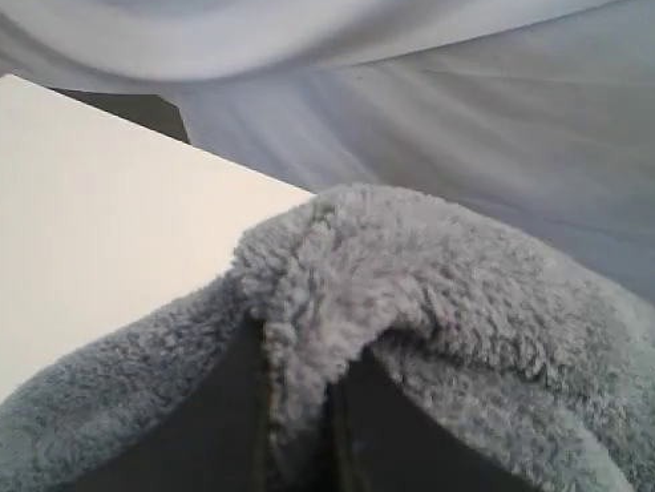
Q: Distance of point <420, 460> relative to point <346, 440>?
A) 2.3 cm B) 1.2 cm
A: B
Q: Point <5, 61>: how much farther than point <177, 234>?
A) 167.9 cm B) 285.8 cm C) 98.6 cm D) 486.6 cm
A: C
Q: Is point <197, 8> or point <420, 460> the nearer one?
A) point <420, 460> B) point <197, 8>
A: A
